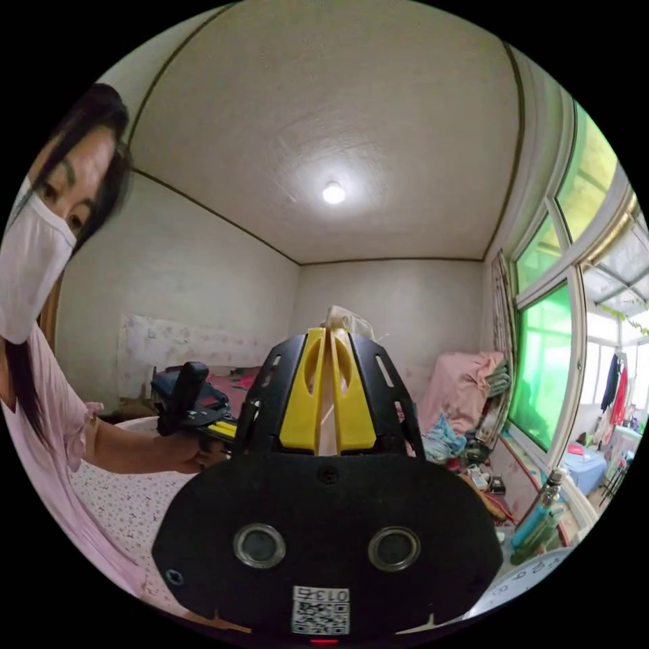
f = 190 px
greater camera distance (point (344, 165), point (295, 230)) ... Point (295, 230)
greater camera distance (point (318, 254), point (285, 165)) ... Point (318, 254)
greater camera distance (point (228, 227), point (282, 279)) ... Point (282, 279)
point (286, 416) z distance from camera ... 0.07 m
